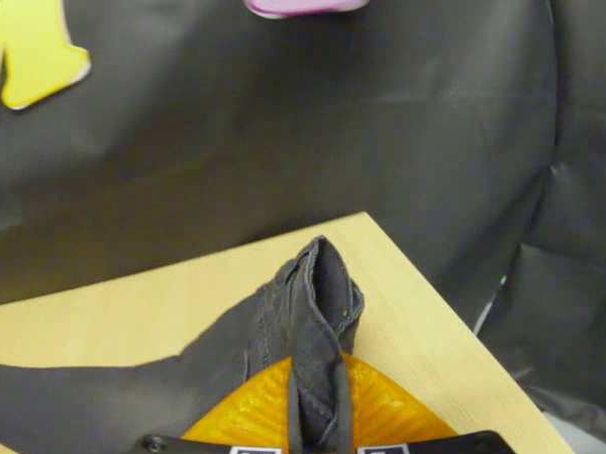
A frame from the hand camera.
Input: what depth is the spot at (268,94) at
Give it in m.
Output: about 0.359 m
Input: Who's closer to the camera, the spot at (360,25) or the spot at (118,251)?
Output: the spot at (360,25)
Input: farther from camera: the spot at (240,445) than the wooden table near (141,308)?
Output: no
Input: Is the spot at (79,255) farther from the camera than the spot at (166,143), or is it the other way around?
Output: the spot at (79,255)
Input: Could you estimate how far the spot at (507,174) is from the camera? Give it in m.
Output: about 0.455 m
Input: What is the distance between the wooden table near (141,308) and the spot at (79,255), measured point to point? Give it in m.
Output: about 0.150 m
